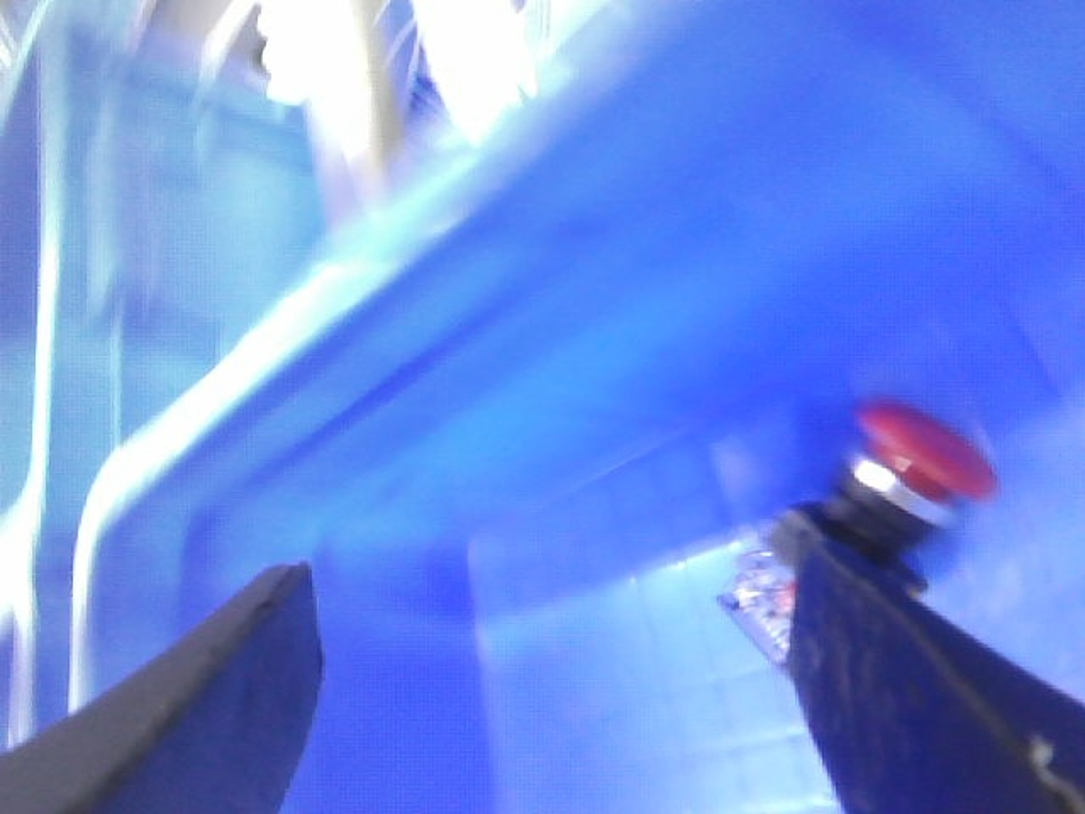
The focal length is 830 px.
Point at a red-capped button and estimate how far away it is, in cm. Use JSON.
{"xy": [940, 465], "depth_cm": 22.0}
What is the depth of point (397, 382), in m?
0.23
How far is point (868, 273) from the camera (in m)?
0.22
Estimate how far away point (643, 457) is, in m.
0.32
